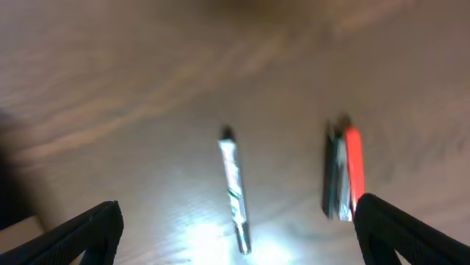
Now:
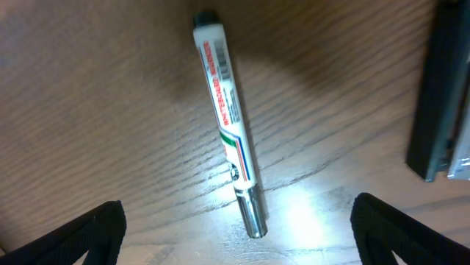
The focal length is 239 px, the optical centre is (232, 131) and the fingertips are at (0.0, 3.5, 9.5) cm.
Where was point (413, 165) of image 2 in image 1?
[324, 211]
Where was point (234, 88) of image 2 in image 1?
[240, 172]
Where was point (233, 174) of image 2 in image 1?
[233, 212]
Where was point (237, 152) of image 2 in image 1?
[238, 202]
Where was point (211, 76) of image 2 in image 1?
[229, 164]
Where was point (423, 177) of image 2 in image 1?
[328, 217]
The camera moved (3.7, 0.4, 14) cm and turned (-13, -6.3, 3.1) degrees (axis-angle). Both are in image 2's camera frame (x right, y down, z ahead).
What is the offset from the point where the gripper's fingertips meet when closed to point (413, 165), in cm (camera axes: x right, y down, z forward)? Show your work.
In image 1: (324, 211)
Lens distortion: small
Without the rotation = (324, 211) rotated by (13, 6.3, -3.1) degrees = (353, 151)
Shift in x = 353 − 413 = -60 px
Pixels from centre = 353 − 232 = 121 px
Depth = (focal length × move right − pixels from centre × move ahead) ÷ shift = (239 × 3.7 − 121 × 14) ÷ (-60) = (884.3 − 1694) ÷ (-60) = -809.7 ÷ (-60) = 13.5 cm
Right of the camera = (x − centre x) × depth ÷ focal length = (413 − 232) × 13.5 ÷ 239 = 10.2 cm
Down from the camera = (y − centre y) × depth ÷ focal length = (165 − 131) × 13.5 ÷ 239 = 1.9 cm
From the fingertips = (right, down, depth) − fingertips = (10.2, 1.9, 13.5) − (0.0, 3.5, 9.5) = (10.2, -1.6, 4.0) cm
Between the fingers? no
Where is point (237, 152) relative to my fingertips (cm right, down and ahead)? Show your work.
In image 1: (238, 202)
Lens distortion: small
Without the rotation = (238, 202) rotated by (13, 6.3, -3.1) degrees = (266, 145)
Shift in x = 266 − 237 = 29 px
Pixels from centre = 266 − 232 = 34 px
Depth = (focal length × move right − pixels from centre × move ahead) ÷ shift = (239 × 3.7 − 34 × 14) ÷ 29 = (884.3 − 476) ÷ 29 = 408.3 ÷ 29 = 14.1 cm
Right of the camera = (x − centre x) × depth ÷ focal length = (237 − 232) × 14.1 ÷ 239 = 0.3 cm
Down from the camera = (y − centre y) × depth ÷ focal length = (152 − 131) × 14.1 ÷ 239 = 1.2 cm
From the fingertips = (right, down, depth) − fingertips = (0.3, 1.2, 14.1) − (0.0, 3.5, 9.5) = (0.3, -2.3, 4.6) cm
Between the fingers? no
